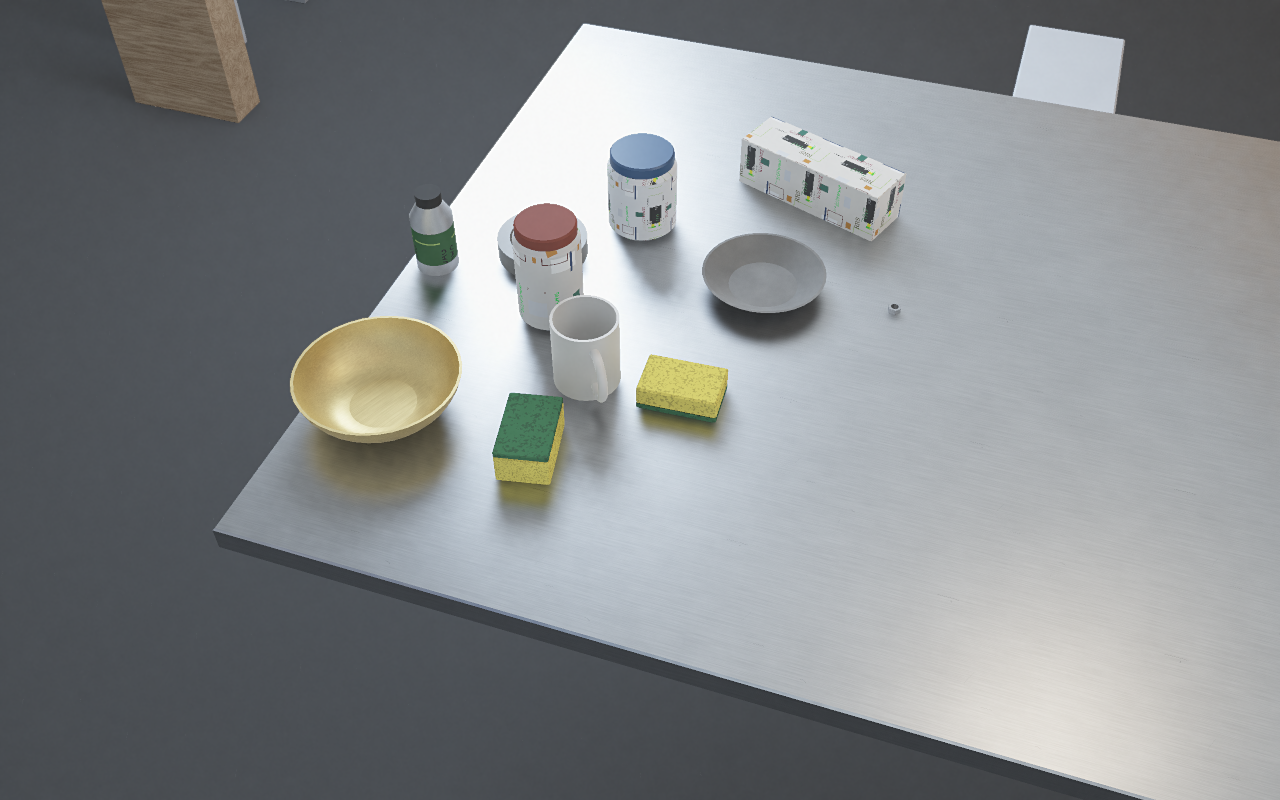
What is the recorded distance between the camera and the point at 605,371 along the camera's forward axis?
1.249 metres

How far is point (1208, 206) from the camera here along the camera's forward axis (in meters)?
1.539

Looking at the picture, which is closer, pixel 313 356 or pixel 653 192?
pixel 313 356

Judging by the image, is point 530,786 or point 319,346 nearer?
point 319,346

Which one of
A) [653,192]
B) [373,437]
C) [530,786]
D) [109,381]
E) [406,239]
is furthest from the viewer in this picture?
[406,239]

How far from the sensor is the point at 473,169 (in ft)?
10.212

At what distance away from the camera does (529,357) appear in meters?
1.359

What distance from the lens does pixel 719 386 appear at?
4.219 ft

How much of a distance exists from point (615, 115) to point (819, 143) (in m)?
0.307

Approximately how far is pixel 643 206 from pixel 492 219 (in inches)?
7.83

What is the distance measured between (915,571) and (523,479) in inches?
15.13

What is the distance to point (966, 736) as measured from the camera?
1039 millimetres

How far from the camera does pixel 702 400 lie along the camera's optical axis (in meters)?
1.272

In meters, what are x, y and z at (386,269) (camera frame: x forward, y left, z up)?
(2.844, 0.576, 0.297)

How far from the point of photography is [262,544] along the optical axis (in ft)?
3.887

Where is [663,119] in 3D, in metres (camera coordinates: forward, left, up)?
(1.679, -0.032, 0.376)

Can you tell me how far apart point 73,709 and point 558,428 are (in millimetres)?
1272
